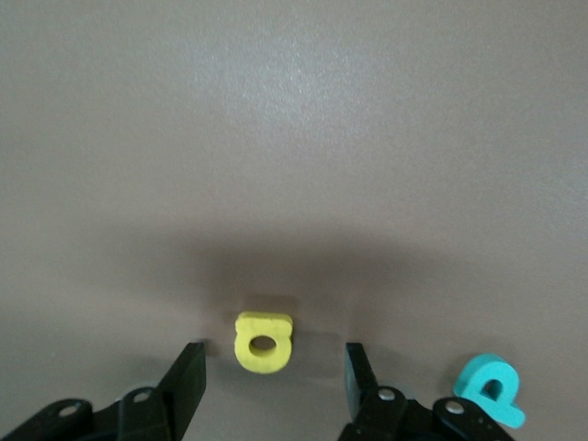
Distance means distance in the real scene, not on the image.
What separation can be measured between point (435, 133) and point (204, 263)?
11.1 centimetres

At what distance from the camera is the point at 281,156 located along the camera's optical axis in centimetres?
14.6

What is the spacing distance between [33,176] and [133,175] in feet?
0.139

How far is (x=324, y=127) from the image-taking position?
0.475 ft

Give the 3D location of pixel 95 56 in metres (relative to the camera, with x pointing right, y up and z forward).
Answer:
(-0.081, 0.067, 0.142)

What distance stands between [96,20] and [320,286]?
140 millimetres

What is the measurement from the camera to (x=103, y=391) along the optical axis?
0.161m

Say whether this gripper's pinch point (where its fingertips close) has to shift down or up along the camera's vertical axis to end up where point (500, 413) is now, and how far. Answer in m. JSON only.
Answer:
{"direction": "down", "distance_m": 0.021}

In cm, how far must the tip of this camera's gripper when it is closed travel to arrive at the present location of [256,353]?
1.3

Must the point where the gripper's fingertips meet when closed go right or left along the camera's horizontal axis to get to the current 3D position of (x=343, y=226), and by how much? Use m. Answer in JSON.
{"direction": "right", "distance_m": 0.030}

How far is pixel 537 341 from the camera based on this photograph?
0.515 feet

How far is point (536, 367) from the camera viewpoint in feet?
0.520

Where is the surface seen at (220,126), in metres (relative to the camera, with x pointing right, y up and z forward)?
(-0.031, 0.040, 0.145)

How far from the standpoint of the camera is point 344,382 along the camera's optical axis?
0.524ft

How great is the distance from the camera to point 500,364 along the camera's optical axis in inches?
5.98

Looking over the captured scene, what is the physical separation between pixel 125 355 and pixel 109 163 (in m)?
0.085

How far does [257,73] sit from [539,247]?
13.9cm

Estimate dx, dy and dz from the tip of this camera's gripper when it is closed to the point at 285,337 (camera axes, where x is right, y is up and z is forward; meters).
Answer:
(0.005, 0.014, -0.013)

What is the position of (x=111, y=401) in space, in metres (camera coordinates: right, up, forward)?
(-0.084, -0.080, 0.161)

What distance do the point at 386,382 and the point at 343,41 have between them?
14.7 centimetres

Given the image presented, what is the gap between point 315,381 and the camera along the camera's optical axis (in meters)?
0.160

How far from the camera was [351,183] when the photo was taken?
14.8cm
